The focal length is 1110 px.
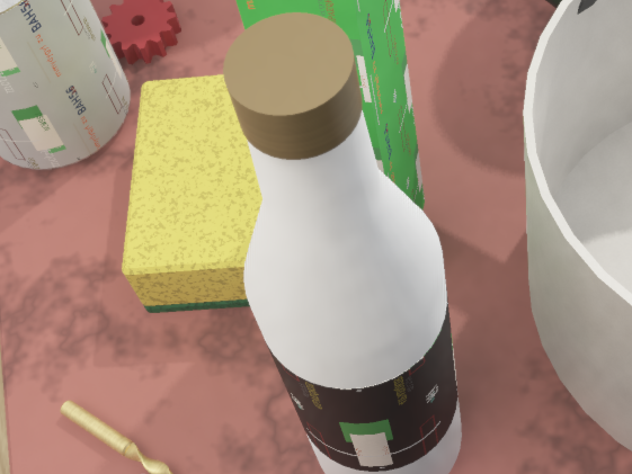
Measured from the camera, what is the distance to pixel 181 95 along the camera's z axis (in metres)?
0.507

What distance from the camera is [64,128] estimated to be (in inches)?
20.42

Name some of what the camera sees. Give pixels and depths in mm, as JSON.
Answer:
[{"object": "gear", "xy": [142, 27], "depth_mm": 569}, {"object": "bottle", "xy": [343, 268], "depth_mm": 295}, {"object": "sponge", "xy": [189, 198], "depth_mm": 477}]

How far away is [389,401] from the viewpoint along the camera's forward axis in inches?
13.67

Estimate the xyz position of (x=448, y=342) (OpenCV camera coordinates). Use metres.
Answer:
(0.043, 0.035, 0.360)

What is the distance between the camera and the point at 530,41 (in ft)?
1.777

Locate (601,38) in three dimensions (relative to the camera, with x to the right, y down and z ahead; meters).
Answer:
(0.113, -0.079, 0.439)

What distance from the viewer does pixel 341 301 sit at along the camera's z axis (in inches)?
11.91

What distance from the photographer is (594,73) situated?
0.454 m

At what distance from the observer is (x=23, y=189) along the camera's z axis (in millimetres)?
541

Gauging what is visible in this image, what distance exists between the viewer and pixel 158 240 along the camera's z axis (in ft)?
1.535
